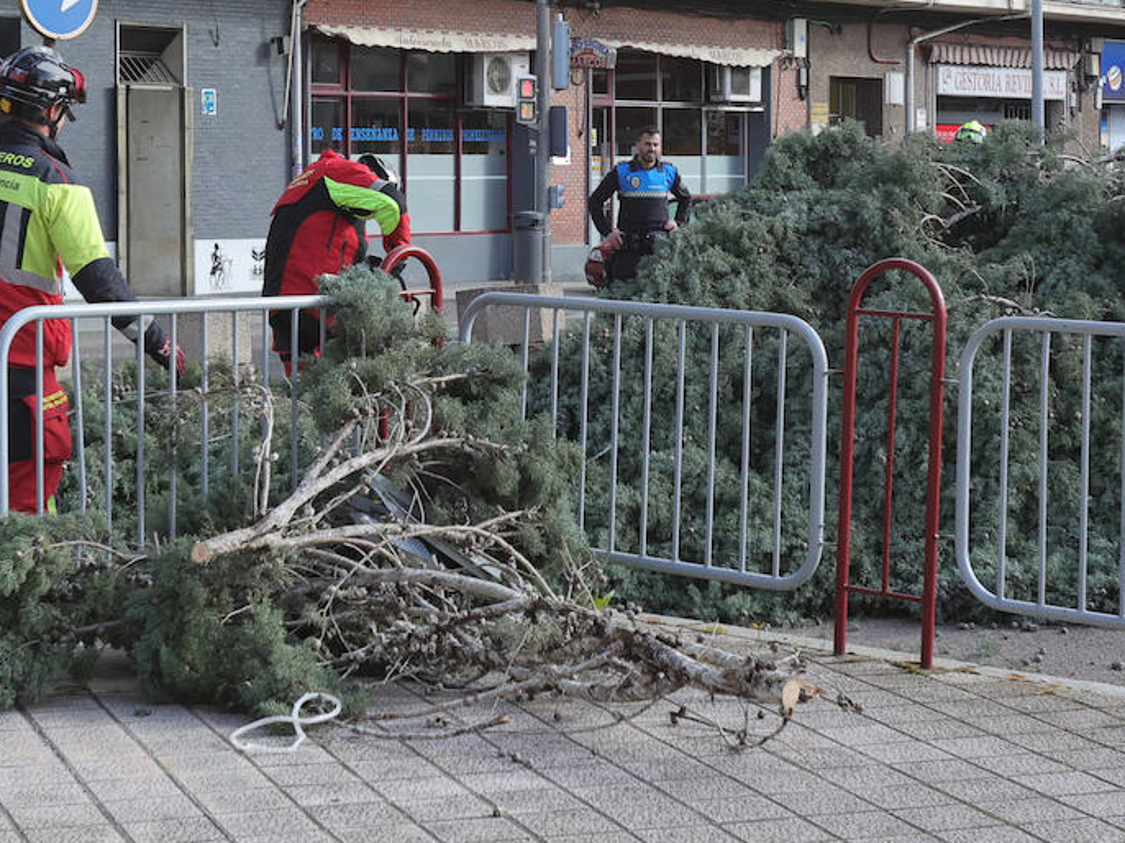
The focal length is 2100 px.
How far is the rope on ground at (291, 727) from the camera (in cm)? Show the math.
Endpoints: (237, 751), (340, 699)
Physical size ≈ 29.8 cm
Size in pixels = √((340 - 237)² + (751 - 699)²) = 115 px
Depth = focal length × physical size / size in pixels = 2100 × 29.8 / 115 = 544.2 cm
